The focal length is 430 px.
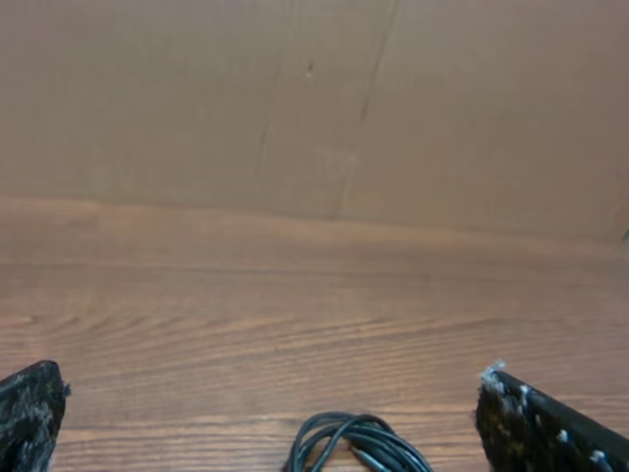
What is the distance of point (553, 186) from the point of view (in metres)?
0.837

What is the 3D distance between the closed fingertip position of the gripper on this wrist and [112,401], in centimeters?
28.4

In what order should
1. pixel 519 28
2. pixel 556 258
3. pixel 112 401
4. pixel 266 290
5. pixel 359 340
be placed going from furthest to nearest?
pixel 556 258 > pixel 519 28 > pixel 266 290 > pixel 359 340 > pixel 112 401

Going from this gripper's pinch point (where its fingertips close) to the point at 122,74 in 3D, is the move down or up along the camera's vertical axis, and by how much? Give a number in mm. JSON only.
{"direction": "up", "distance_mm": 241}

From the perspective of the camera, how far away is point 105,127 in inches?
21.44

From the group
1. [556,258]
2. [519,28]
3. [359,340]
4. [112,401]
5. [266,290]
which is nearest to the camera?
[112,401]

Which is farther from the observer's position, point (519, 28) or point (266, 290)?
point (519, 28)

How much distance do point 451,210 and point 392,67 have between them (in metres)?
0.288

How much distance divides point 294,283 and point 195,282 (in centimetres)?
11.9

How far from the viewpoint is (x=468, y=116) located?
0.708 m

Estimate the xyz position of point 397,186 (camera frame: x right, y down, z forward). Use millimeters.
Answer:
(138, -82, 731)

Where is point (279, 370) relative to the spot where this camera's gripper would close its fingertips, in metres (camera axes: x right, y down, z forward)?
(-0.023, 0.090, 0.297)

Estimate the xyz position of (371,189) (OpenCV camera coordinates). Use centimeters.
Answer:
(9.3, -7.7, 71.8)

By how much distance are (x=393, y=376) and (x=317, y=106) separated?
0.390m

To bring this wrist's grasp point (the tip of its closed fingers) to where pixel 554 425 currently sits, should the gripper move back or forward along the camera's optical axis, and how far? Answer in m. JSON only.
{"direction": "back", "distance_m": 0.021}

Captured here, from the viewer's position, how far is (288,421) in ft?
1.134

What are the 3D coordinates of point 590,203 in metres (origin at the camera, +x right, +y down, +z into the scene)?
(0.543, -0.063, 0.888)

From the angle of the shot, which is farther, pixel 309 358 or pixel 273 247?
pixel 273 247

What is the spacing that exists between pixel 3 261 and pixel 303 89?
43.3 cm

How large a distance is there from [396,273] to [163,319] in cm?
32.9

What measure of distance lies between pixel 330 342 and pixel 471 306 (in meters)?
0.230

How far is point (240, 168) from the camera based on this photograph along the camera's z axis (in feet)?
2.067

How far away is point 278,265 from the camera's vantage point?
55.0 cm

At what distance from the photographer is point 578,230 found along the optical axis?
917 millimetres

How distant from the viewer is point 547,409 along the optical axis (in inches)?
3.03

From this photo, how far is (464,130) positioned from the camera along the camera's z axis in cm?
71.9
